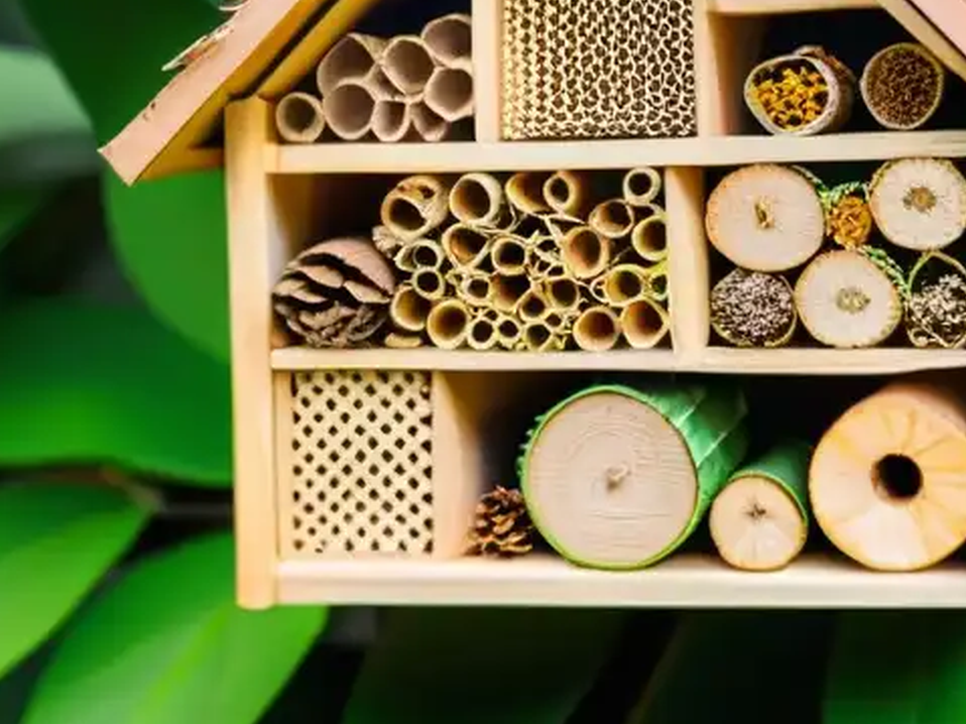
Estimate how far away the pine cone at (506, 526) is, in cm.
74.4
